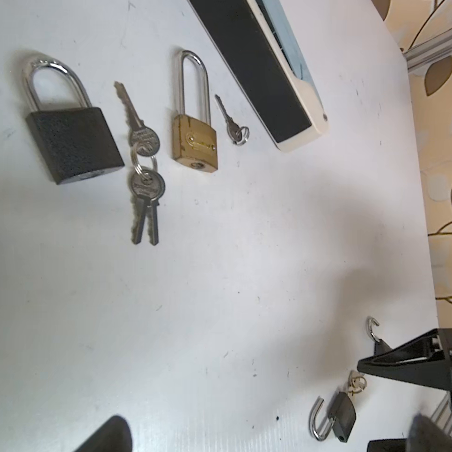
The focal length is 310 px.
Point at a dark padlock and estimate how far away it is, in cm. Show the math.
Location: (74, 137)
Edges: (32, 132), (91, 106)
Size in the image = √((91 − 32)² + (132 − 106)²) = 64 px
Real size ≈ 2.8 cm
Depth = focal length × real size / size in the image = 310 × 2.8 / 64 = 13.6 cm
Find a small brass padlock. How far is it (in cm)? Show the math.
Location: (193, 132)
Edges: (191, 51), (195, 169)
Size in the image = √((195 − 191)² + (169 − 51)²) = 118 px
Real size ≈ 7.9 cm
Depth = focal length × real size / size in the image = 310 × 7.9 / 118 = 20.8 cm
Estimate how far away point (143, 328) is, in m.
0.17
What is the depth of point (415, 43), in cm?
73.1
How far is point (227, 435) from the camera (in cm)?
20.2
